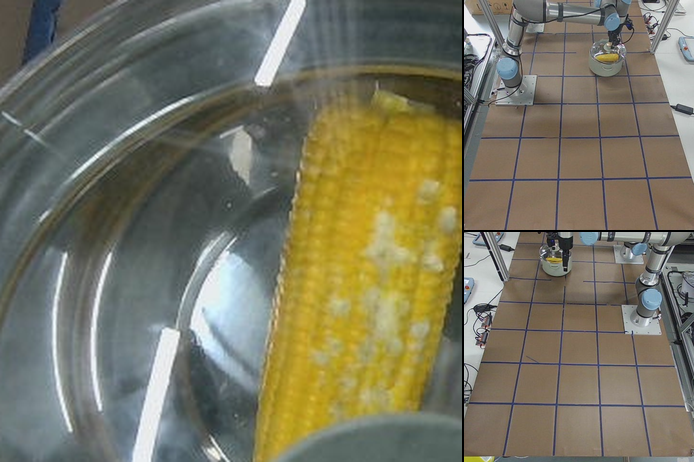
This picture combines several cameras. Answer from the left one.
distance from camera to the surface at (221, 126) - 23.0 centimetres
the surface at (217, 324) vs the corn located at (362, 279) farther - the surface at (217, 324)
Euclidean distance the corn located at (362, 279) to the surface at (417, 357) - 2.9 centimetres
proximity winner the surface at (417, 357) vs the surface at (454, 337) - the surface at (417, 357)
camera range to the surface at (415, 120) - 22.0 centimetres
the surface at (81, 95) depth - 19.6 centimetres
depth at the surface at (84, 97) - 19.6 centimetres
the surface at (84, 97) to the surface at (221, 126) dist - 4.6 centimetres
